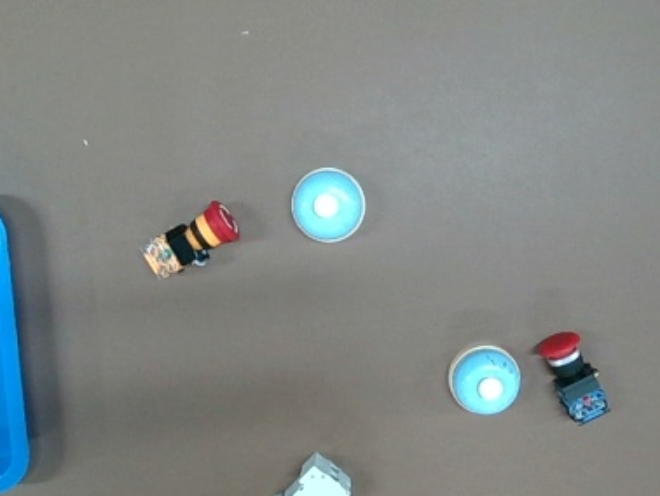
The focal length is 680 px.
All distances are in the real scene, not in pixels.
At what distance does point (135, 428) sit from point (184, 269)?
155 mm

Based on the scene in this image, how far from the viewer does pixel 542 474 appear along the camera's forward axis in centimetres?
60.7

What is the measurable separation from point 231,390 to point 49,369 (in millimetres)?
165

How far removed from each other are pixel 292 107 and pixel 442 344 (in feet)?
0.81

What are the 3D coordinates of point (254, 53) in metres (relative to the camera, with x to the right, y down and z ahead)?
(-0.063, -0.164, 0.597)

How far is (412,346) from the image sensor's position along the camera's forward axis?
0.61m

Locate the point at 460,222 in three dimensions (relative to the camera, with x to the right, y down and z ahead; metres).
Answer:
(0.116, -0.022, 0.597)

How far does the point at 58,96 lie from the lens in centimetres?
60.7

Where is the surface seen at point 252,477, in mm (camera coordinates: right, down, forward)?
(-73, 215, 620)

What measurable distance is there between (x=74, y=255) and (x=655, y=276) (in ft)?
1.71

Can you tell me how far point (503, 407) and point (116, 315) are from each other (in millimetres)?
356

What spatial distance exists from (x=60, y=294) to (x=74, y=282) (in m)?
0.02

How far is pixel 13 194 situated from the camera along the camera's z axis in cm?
61.4

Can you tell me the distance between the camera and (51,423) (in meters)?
0.63

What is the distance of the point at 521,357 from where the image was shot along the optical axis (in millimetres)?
602

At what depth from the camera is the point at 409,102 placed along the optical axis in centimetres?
59.3

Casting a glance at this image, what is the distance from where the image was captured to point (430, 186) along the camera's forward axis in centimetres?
59.7

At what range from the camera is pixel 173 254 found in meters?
0.58

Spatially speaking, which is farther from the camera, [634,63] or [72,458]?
[72,458]
